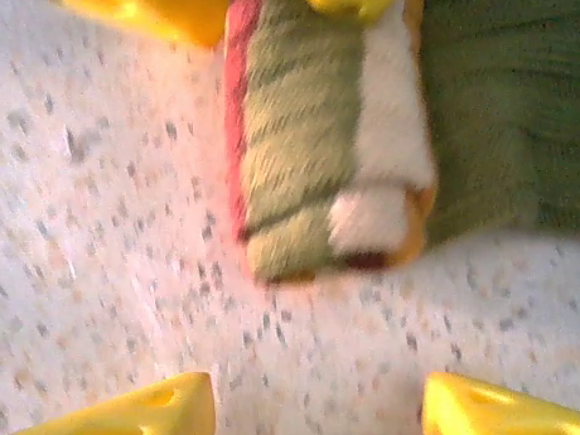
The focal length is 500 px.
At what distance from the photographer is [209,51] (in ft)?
0.42

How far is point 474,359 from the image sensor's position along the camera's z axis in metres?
0.10

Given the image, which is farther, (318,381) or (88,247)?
(88,247)

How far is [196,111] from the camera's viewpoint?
0.412 feet

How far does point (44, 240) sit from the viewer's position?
126 millimetres

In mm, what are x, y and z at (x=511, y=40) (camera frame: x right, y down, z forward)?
(46, -37, 100)

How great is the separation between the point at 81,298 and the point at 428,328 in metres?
0.08

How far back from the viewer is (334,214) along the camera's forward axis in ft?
0.24

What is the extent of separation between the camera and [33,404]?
4.50 inches

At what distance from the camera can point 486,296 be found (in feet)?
0.32

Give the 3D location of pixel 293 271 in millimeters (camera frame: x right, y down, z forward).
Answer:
(1, 9, 80)

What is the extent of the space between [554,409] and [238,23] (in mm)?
86

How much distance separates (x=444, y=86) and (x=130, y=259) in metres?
0.08

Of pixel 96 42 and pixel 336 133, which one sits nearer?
pixel 336 133

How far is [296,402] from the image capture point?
101mm

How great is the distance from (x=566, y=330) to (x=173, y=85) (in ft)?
0.35

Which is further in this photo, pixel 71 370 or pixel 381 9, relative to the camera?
pixel 71 370

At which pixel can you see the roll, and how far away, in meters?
(329, 135), 0.079 meters
